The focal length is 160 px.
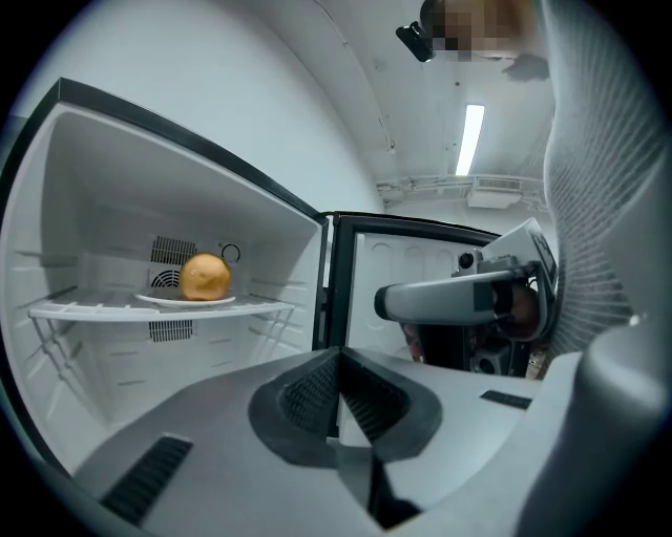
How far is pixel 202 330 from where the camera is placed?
0.877 feet

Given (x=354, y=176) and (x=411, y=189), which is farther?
(x=411, y=189)

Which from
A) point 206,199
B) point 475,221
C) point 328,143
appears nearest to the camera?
point 206,199

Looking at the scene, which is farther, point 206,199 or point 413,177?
point 413,177

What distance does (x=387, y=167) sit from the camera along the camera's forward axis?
2.350 meters

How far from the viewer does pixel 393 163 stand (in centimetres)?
218.6

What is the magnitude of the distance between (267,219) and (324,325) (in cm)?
20.3

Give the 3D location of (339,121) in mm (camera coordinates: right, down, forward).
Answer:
(34, -1865, 1566)

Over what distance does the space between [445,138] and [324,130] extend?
70.67 inches

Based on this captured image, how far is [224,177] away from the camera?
134mm

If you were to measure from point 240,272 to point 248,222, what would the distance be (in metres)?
0.152

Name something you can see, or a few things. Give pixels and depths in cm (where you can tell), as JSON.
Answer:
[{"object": "wire shelf", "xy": [74, 309]}, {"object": "food", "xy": [206, 278], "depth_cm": 15.8}, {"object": "white plate", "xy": [184, 301]}]

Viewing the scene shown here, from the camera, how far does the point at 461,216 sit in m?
2.633

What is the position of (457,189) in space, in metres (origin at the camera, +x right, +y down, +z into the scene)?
(2.347, -1.562, 2.470)

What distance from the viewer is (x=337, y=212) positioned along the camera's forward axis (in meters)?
0.275

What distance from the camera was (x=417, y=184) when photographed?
8.485ft

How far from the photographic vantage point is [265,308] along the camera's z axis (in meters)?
0.237

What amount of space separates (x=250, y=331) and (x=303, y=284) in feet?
0.675
